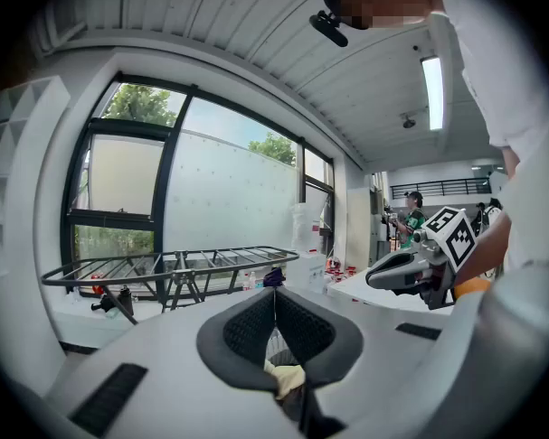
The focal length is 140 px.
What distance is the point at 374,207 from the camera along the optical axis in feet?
7.08

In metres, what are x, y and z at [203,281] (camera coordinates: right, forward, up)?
(-0.707, 1.190, -0.613)

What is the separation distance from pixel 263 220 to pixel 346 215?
5.219 ft

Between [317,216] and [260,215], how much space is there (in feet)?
2.18

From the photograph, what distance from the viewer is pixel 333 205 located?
2.54 meters

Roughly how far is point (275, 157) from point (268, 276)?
5.146ft

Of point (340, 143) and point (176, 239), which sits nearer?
point (176, 239)

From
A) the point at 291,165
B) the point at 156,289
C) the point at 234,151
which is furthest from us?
the point at 291,165

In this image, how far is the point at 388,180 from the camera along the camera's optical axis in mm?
5451

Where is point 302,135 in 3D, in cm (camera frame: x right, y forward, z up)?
(46.2, 203.0, 138.5)

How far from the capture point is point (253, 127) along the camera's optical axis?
1.60 m

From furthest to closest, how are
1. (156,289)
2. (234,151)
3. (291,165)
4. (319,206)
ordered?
(319,206) > (291,165) > (234,151) > (156,289)

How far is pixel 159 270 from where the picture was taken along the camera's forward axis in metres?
0.88

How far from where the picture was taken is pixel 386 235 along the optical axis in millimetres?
2717

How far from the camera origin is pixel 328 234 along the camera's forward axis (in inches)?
98.32

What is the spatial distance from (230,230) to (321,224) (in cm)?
180.9

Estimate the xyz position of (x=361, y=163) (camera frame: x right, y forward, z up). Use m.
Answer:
(2.168, 2.945, 1.421)

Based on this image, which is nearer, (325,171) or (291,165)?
(291,165)

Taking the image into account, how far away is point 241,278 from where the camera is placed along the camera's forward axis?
1.42m

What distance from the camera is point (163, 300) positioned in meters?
0.85

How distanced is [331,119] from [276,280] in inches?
103.50

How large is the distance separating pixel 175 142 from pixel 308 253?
1.61 m
